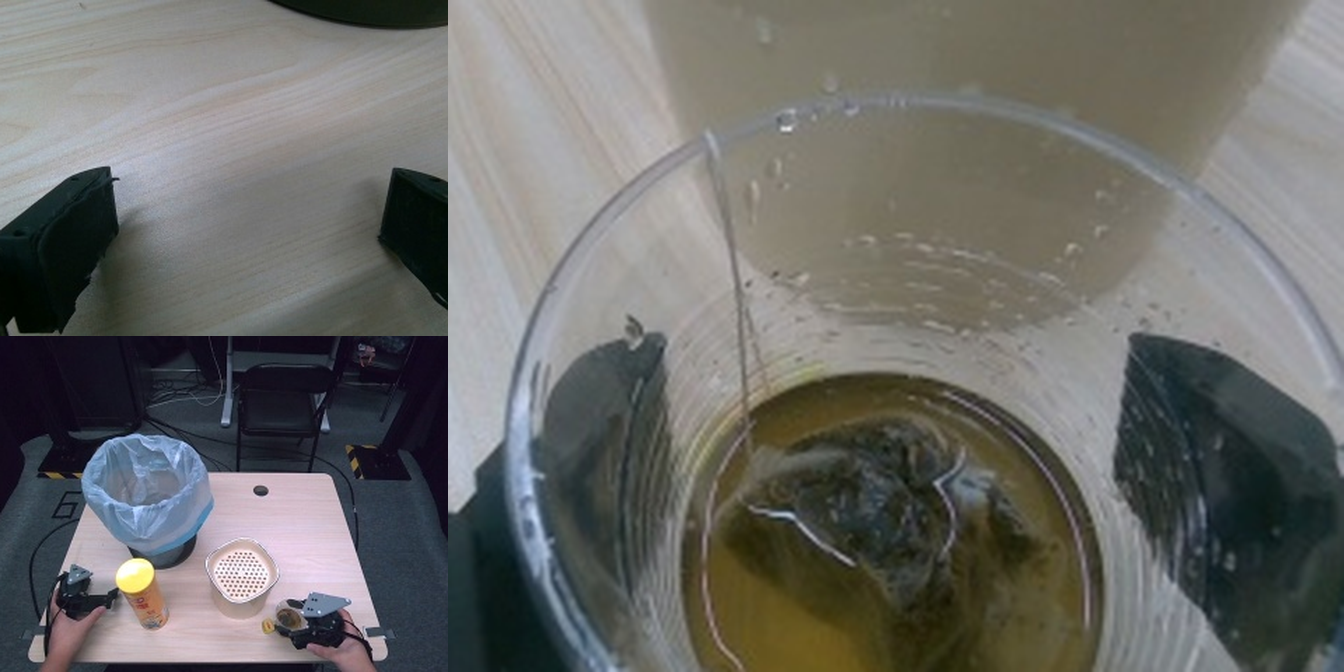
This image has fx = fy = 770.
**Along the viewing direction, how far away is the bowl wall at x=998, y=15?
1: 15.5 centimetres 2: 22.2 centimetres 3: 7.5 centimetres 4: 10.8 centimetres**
4: 10.8 centimetres

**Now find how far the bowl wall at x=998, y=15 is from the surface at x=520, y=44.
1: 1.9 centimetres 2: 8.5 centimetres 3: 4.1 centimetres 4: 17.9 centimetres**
4: 17.9 centimetres

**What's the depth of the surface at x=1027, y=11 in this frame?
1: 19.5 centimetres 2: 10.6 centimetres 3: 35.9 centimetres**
2: 10.6 centimetres

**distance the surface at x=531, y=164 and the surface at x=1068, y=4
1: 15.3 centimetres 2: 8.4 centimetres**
1: 15.3 centimetres

